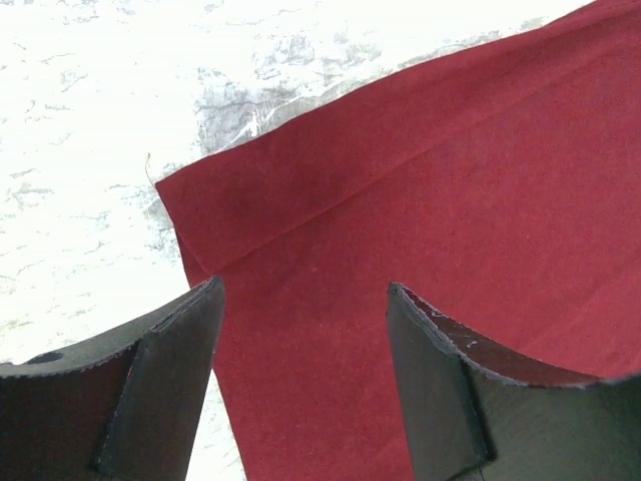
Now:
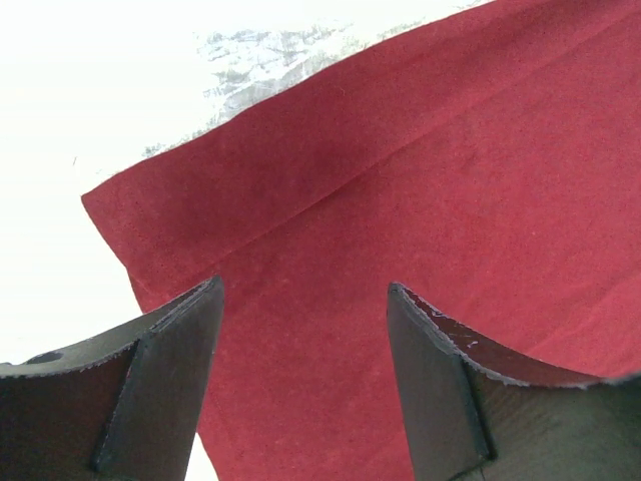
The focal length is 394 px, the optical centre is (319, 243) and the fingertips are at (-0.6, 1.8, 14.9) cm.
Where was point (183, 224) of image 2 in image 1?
[237, 211]
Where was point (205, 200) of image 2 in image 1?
[256, 192]
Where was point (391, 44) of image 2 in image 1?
[409, 72]
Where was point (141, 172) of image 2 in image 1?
[206, 165]
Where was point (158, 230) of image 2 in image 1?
[216, 215]
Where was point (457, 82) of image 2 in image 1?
[462, 104]
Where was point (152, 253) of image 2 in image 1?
[210, 234]
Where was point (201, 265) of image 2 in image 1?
[247, 248]
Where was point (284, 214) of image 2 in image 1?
[320, 207]
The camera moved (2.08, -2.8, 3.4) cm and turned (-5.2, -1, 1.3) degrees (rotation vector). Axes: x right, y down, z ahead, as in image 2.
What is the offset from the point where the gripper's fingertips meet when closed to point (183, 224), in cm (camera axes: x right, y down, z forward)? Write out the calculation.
Match in image 1: (237, 211)
Lens distortion: small
Corrected for the turn = (237, 211) rotated by (5.2, 1, -1.3) degrees = (242, 177)
Parallax in x = 242 - 183 = 59 px
Pixels from centre = 242 - 319 = -77 px
Depth = (focal length * move right - pixels from centre * move ahead) / parallax = (394 * 2.08 - (-77) * 3.4) / 59 = (819.52 - (-261.8)) / 59 = 1081.32 / 59 = 18.3 cm
Right of the camera = (x - centre x) * depth / focal length = (183 - 319) * 18.3 / 394 = -6.3 cm
Down from the camera = (y - centre y) * depth / focal length = (224 - 243) * 18.3 / 394 = -0.9 cm
Offset = (right, down, depth) - fingertips = (-6.3, -0.9, 18.3) - (-0.6, 1.8, 14.9) = (-5.7, -2.7, 3.4) cm
Between the fingers? no
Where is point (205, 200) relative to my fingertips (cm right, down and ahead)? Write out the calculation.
Match in image 1: (256, 192)
Lens distortion: small
Corrected for the turn = (256, 192) rotated by (5.2, 1, -1.3) degrees = (261, 157)
Parallax in x = 261 - 205 = 56 px
Pixels from centre = 261 - 319 = -58 px
Depth = (focal length * move right - pixels from centre * move ahead) / parallax = (394 * 2.08 - (-58) * 3.4) / 56 = (819.52 - (-197.2)) / 56 = 1016.72 / 56 = 18.2 cm
Right of the camera = (x - centre x) * depth / focal length = (205 - 319) * 18.2 / 394 = -5.3 cm
Down from the camera = (y - centre y) * depth / focal length = (200 - 243) * 18.2 / 394 = -2.0 cm
Offset = (right, down, depth) - fingertips = (-5.3, -2.0, 18.2) - (-0.6, 1.8, 14.9) = (-4.7, -3.8, 3.3) cm
Between the fingers? no
